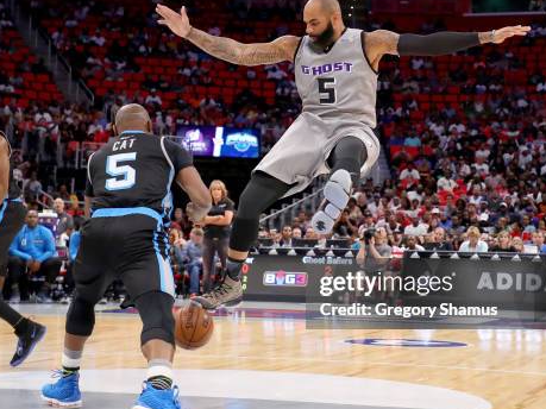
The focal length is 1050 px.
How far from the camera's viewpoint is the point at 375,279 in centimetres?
1397

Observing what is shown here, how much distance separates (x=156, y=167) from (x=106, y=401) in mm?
1593

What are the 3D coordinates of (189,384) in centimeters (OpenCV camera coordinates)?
(-57, 123, 712)

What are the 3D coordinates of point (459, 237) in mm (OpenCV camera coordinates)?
(2882, 505, 16313)

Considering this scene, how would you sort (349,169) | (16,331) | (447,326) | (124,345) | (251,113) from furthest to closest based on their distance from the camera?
1. (251,113)
2. (447,326)
3. (124,345)
4. (16,331)
5. (349,169)

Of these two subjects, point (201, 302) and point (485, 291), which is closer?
point (201, 302)

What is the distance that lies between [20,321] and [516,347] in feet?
17.1

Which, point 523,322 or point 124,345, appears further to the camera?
point 523,322

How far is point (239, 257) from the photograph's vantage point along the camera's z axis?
20.7 ft

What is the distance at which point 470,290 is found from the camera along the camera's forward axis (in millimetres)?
14591

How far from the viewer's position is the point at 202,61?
30.9 metres

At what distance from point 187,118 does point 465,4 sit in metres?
13.6

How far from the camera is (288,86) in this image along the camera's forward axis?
99.0ft

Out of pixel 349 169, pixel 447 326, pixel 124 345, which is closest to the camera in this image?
pixel 349 169

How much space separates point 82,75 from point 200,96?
3289mm

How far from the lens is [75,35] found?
101 feet

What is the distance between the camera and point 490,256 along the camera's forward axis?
14753 mm

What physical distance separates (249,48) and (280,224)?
48.8 ft

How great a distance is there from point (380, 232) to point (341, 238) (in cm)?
87

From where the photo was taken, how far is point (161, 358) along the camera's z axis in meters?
5.30

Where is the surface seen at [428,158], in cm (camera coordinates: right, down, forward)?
(381, -112, 2584)

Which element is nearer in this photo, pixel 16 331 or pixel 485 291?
pixel 16 331

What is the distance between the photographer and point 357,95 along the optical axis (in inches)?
243
